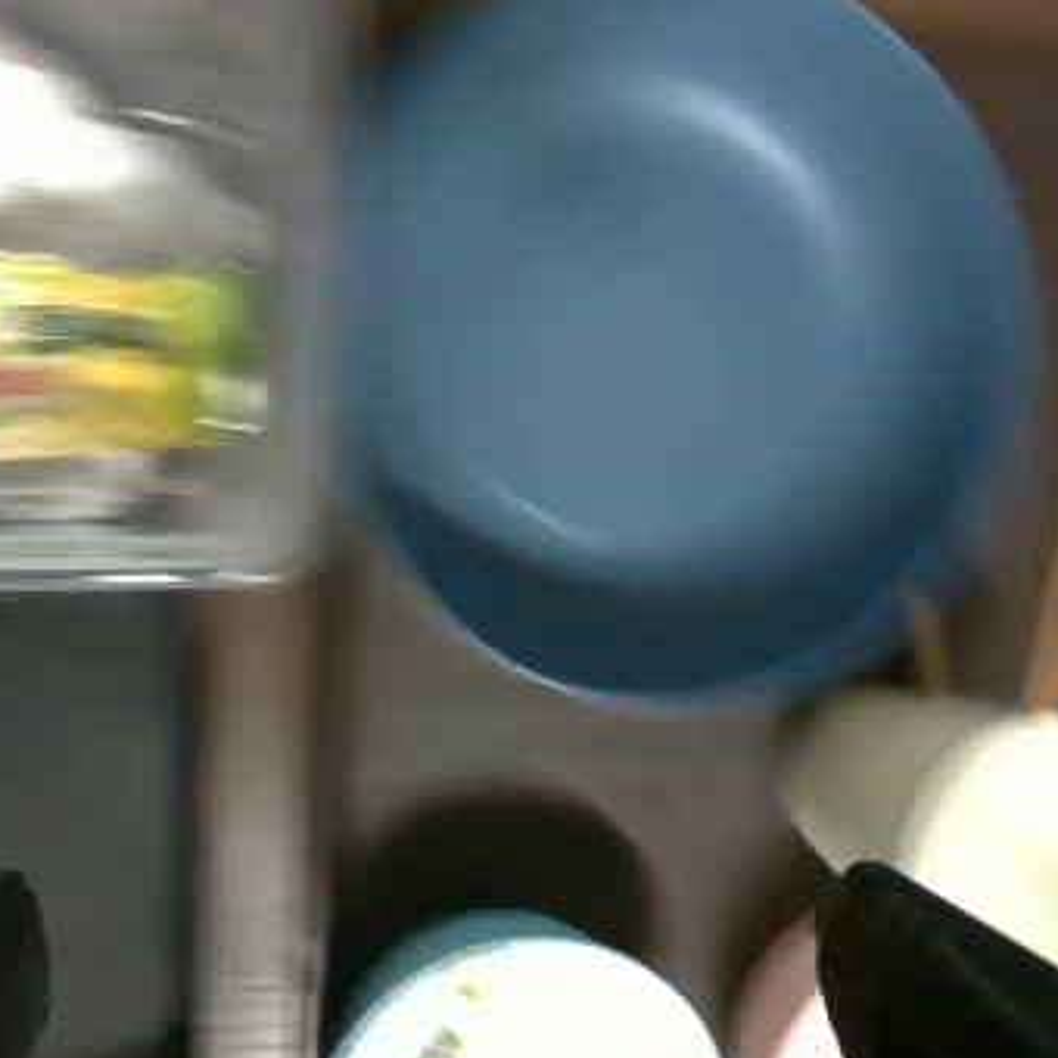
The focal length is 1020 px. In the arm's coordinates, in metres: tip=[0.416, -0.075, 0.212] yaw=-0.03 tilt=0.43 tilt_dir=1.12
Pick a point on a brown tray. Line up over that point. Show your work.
Brown tray: pixel (511, 795)
Going straight down, the gripper lands at: (290, 624)
Error right in the picture ≈ 0.072 m
Error up in the picture ≈ -0.056 m
Picture right, in the arm's axes = (cos(yaw), sin(yaw)) = (cos(-0.03), sin(-0.03)) = (1.000, -0.030)
Picture up, in the arm's axes = (-sin(yaw), cos(yaw)) = (0.030, 1.000)
Move = error right × picture right + error up × picture up = 0.072 × (1.000, -0.030) + (-0.056) × (0.030, 1.000) = (0.070, -0.058) m
New position = tip + move = (0.416, -0.075) + (0.070, -0.058) = (0.486, -0.133) m
Length of the move = √(0.070² + (-0.058)²) = 0.091 m
Lined up already (within 0.02 m)? 0.091 ≥ 0.02, so no
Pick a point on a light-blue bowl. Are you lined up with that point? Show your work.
Light-blue bowl: pixel (698, 315)
Going straight down, the gripper lands at: (290, 624)
Error right in the picture ≈ 0.128 m
Error up in the picture ≈ 0.098 m
Picture right, in the arm's axes = (cos(yaw), sin(yaw)) = (cos(-0.03), sin(-0.03)) = (1.000, -0.030)
Picture up, in the arm's axes = (-sin(yaw), cos(yaw)) = (0.030, 1.000)
Move = error right × picture right + error up × picture up = 0.128 × (1.000, -0.030) + 0.098 × (0.030, 1.000) = (0.131, 0.094) m
New position = tip + move = (0.416, -0.075) + (0.131, 0.094) = (0.547, 0.019) m
Length of the move = √(0.131² + 0.094²) = 0.161 m
Lined up (within 0.02 m)? 0.161 ≥ 0.02, so no
